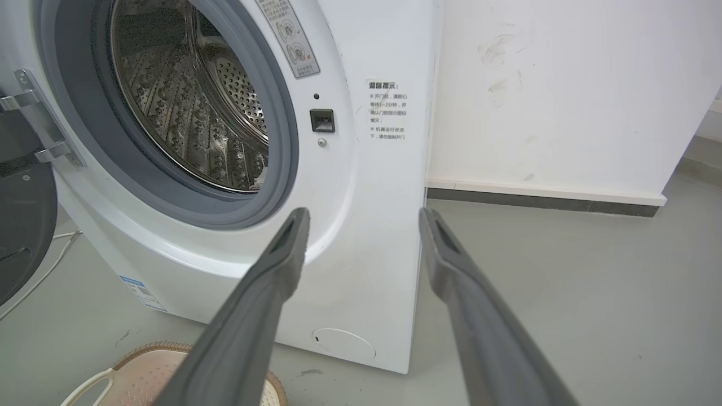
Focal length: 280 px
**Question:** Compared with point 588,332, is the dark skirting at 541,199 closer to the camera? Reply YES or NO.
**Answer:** NO

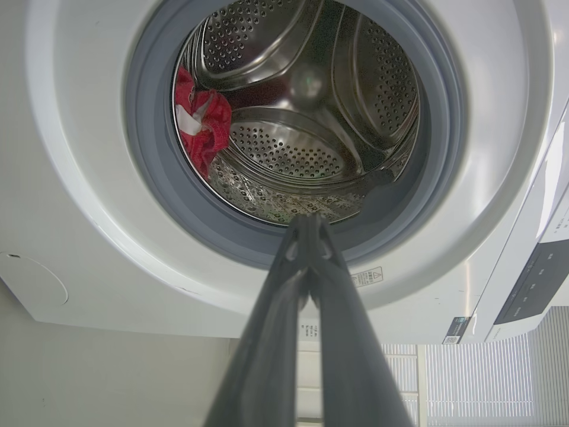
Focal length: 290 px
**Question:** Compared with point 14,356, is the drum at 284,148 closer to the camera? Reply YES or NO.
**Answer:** NO

